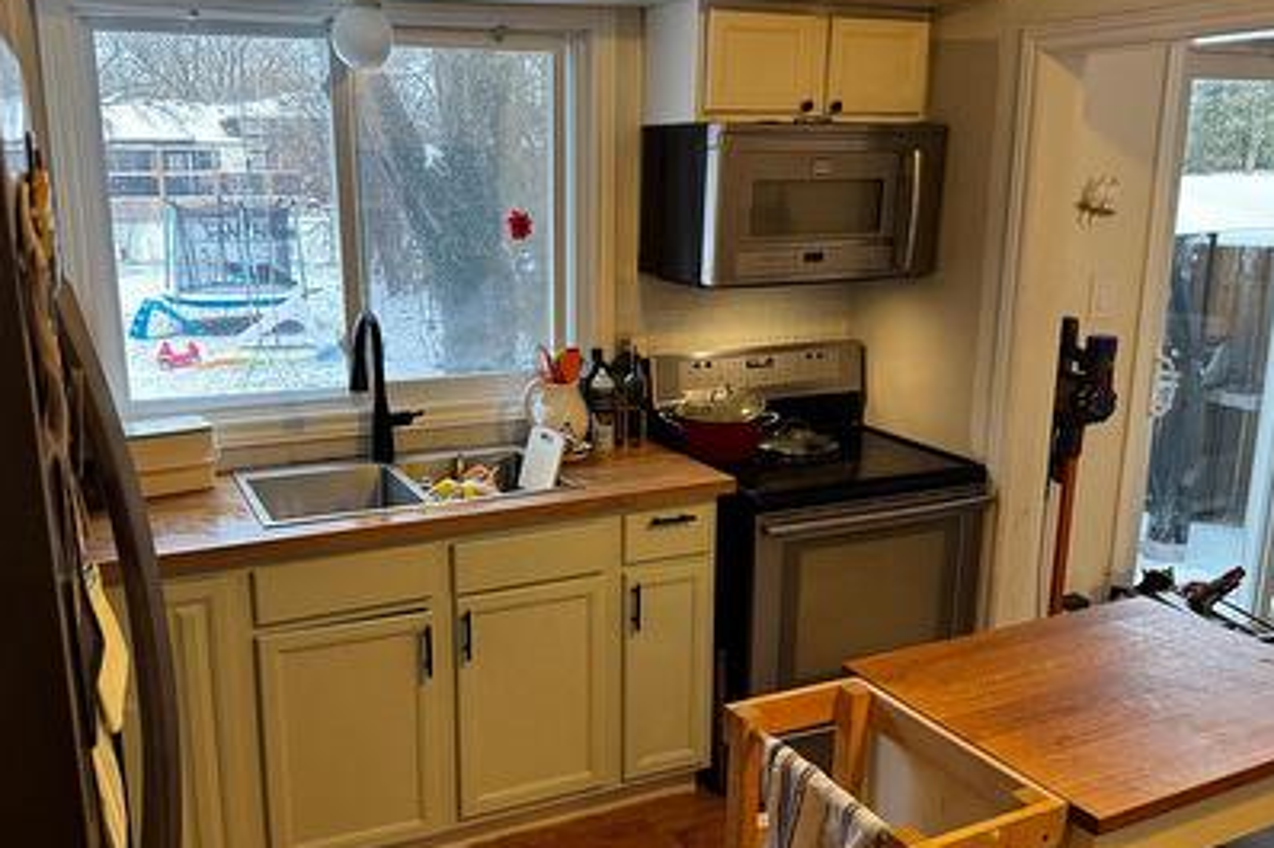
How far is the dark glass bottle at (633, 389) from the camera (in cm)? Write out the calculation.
Opposite edges: (632, 344), (632, 447)
True span ≈ 29.9 cm
Span in the image = 447 - 344 = 103 px
Focal length ≈ 1100 px
Depth = focal length * true span / span in the image = 1100 * 29.9 / 103 = 319.3 cm
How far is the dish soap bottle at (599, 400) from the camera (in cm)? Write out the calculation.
Opposite edges: (594, 347), (605, 453)
True span ≈ 30.6 cm
Span in the image = sqrt((605 - 594)^2 + (453 - 347)^2) = 107 px
Depth = focal length * true span / span in the image = 1100 * 30.6 / 107 = 314.6 cm
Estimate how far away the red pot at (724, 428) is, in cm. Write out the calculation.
Opposite edges: (663, 415), (772, 415)
True span ≈ 30.4 cm
Span in the image = 772 - 663 = 109 px
Depth = focal length * true span / span in the image = 1100 * 30.4 / 109 = 306.8 cm
